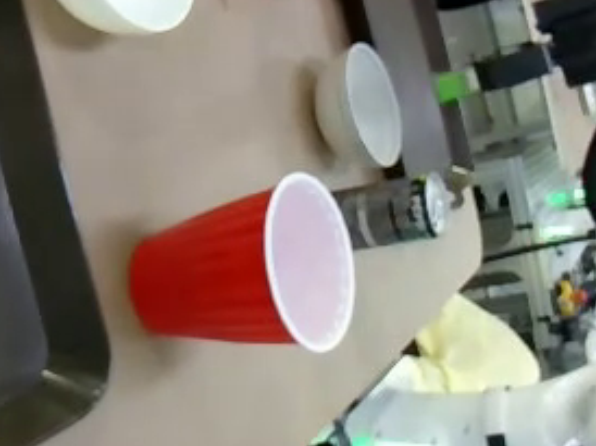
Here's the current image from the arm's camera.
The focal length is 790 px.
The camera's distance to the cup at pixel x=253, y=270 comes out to 39.1 cm.
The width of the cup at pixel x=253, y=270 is 7.7 cm.
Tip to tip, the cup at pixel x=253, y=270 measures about 12.4 cm.
